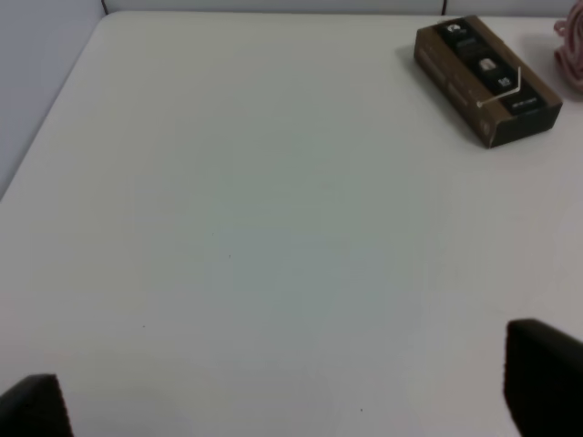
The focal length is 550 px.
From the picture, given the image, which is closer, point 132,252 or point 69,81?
point 132,252

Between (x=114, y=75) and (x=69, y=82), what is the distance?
0.048 m

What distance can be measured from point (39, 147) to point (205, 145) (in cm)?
16.1

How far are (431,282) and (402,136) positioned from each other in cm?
17.0

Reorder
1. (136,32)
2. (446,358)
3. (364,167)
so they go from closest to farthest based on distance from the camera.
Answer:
1. (446,358)
2. (364,167)
3. (136,32)

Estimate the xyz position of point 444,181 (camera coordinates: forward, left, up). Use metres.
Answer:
(0.502, -0.139, 0.029)

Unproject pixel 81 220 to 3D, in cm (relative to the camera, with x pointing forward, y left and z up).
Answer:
(48.3, 18.1, -0.6)

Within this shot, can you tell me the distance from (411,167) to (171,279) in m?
0.239

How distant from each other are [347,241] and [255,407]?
0.156 meters

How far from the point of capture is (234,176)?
0.514 meters

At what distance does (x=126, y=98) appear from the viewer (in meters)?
0.592

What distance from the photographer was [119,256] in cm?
45.6

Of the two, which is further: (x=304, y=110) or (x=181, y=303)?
(x=304, y=110)

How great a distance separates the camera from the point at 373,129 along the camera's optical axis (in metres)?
0.550

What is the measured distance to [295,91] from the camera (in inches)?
23.36

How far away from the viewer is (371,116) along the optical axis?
562 millimetres

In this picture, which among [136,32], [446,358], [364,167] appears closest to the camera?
[446,358]

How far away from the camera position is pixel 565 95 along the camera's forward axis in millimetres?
568

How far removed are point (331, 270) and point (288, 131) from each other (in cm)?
17.2

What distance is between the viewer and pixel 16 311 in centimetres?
42.4

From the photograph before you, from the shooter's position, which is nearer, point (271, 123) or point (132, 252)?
point (132, 252)

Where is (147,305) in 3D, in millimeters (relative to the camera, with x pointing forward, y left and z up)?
(425, 109, -70)

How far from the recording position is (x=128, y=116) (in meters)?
0.573
